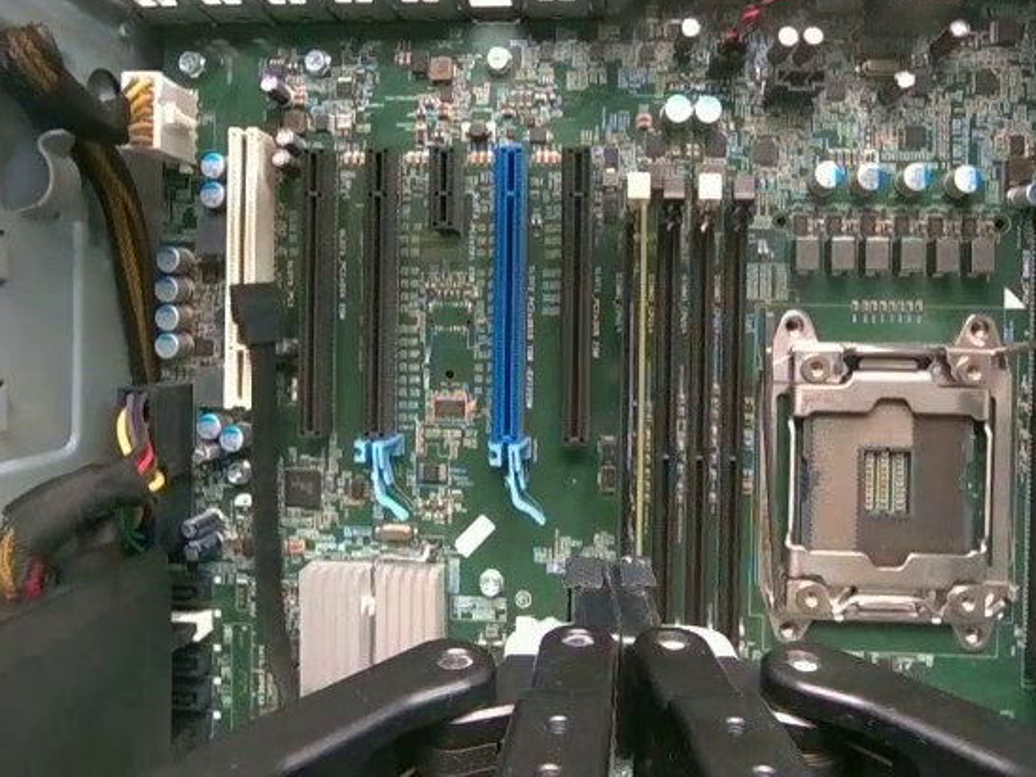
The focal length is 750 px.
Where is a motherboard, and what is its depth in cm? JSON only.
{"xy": [668, 293], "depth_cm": 23.0}
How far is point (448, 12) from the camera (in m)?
0.23
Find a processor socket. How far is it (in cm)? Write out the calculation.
Pixel: (887, 447)
Endpoints: (887, 345), (887, 621)
Size in pixels = 621 - 345 = 276 px
True size ≈ 8.3 cm
Depth = focal length · true size / size in pixels = 750 · 8.3 / 276 = 22.6 cm
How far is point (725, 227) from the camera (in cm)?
22.8
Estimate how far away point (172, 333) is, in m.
0.23
